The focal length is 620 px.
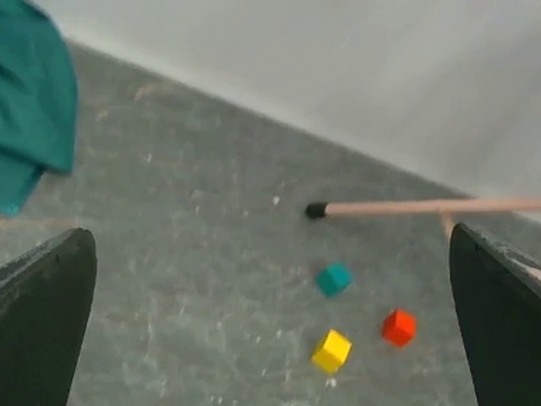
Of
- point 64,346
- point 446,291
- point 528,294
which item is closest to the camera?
point 528,294

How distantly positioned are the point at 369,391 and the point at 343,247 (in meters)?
0.178

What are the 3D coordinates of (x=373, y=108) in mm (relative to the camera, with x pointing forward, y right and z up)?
(859, 145, 133)

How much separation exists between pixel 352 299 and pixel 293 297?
0.077 meters

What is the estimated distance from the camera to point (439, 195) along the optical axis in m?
0.923

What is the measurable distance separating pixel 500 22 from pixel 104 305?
587mm

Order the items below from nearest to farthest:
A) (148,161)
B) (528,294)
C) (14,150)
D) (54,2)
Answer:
(528,294), (14,150), (148,161), (54,2)

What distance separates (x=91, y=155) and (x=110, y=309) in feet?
0.583

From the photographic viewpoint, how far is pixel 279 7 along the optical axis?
2.435 feet

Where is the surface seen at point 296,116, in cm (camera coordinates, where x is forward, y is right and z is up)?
(85.2, 3.7, 12.2)

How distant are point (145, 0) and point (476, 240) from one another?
0.677 metres

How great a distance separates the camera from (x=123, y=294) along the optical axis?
55.1cm

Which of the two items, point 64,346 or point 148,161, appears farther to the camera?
point 148,161

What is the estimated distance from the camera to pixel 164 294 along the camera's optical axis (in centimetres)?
57.2

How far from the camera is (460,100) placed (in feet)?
2.805

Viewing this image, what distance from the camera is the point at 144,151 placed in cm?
67.7

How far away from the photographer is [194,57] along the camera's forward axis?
78.8 centimetres

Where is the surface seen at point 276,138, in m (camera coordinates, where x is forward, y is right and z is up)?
(0.809, 0.009, 0.085)

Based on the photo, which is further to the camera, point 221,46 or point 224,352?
point 221,46

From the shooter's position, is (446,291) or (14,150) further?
(446,291)

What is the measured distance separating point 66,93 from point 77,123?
4.1cm

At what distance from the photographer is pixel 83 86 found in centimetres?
69.3

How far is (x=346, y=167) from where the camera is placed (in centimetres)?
85.0
